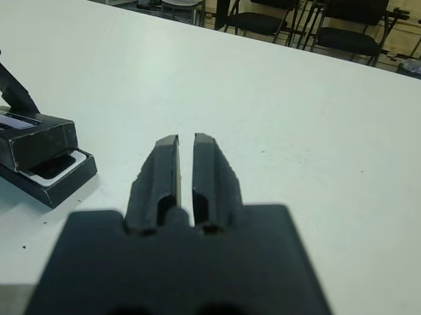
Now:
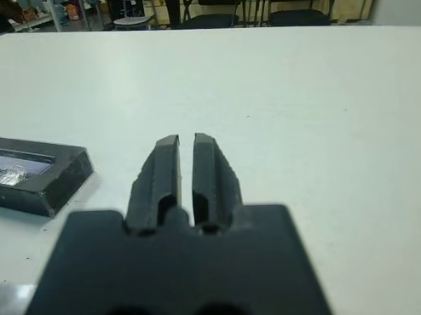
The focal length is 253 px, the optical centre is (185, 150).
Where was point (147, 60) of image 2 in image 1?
[181, 57]
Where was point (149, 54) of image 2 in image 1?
[185, 52]
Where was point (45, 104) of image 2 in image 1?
[73, 82]
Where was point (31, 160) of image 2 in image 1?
hidden
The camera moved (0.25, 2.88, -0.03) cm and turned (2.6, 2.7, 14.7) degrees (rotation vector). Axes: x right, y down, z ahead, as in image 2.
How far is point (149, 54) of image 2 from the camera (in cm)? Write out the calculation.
In image 1: (185, 52)
Lens distortion: small
With the camera's turn undone = (185, 52) rotated by (-2.6, -2.7, -14.7) degrees = (150, 69)
Disparity in y = 69 - 54 = 15 px
Pixels from centre = 69 - 150 = -81 px
Depth = (focal length × move down - pixels from centre × move ahead) / disparity = (253 × 2.88 - (-81) × (-0.03)) / 15 = (728.64 - 2.43) / 15 = 726.21 / 15 = 48.4 cm
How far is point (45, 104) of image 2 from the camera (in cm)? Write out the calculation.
In image 1: (73, 82)
Lens distortion: small
With the camera's turn undone = (73, 82) rotated by (-2.6, -2.7, -14.7) degrees = (47, 125)
Disparity in y = 125 - 104 = 21 px
Pixels from centre = 125 - 150 = -25 px
Depth = (focal length × move down - pixels from centre × move ahead) / disparity = (253 × 2.88 - (-25) × (-0.03)) / 21 = (728.64 - 0.75) / 21 = 727.89 / 21 = 34.7 cm
